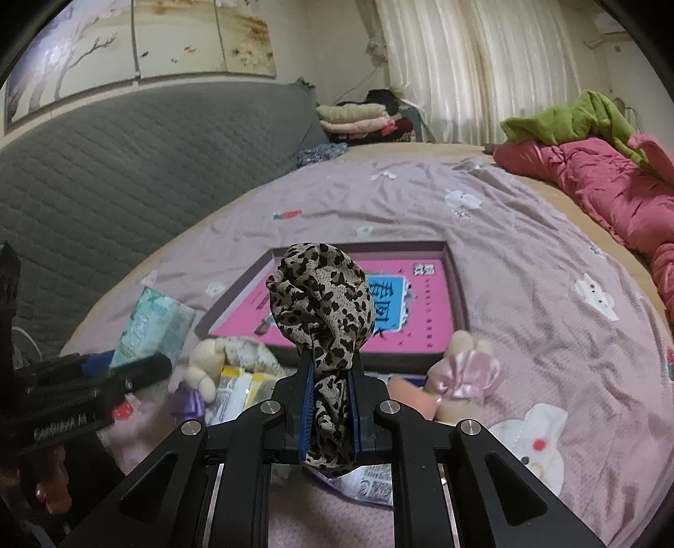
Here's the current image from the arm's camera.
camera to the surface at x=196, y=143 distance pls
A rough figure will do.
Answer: It's 74 centimetres away.
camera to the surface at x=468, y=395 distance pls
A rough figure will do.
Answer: It's 15 centimetres away.
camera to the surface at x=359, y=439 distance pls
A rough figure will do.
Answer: It's 7 centimetres away.
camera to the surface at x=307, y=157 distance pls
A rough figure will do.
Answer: It's 132 centimetres away.
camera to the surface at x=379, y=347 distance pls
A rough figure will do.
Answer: It's 25 centimetres away.
